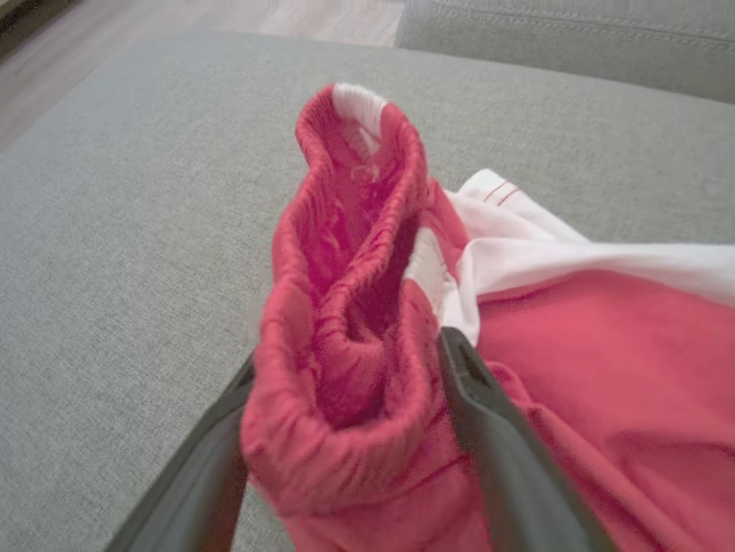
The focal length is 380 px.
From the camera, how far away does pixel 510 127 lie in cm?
23.3

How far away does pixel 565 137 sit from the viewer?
223mm

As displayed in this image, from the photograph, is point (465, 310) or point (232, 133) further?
point (232, 133)

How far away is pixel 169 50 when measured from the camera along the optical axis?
1.189 ft

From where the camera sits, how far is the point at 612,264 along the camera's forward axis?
14.8 cm

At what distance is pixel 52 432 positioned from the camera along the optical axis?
160 millimetres

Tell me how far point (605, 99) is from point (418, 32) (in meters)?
0.222

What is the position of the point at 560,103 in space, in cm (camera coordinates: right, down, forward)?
(11.9, -10.6, 24.3)

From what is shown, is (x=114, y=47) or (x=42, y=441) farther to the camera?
(x=114, y=47)

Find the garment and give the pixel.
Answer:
(341,306)

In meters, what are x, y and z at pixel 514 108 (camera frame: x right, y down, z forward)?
(0.091, -0.103, 0.244)

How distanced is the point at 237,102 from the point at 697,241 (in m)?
0.292

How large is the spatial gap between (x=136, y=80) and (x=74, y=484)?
328mm

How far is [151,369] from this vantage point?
169mm

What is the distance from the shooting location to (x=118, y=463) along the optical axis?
0.486ft

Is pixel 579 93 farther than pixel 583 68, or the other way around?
pixel 583 68

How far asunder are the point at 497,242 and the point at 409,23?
339 millimetres

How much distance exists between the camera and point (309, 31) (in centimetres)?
107.9
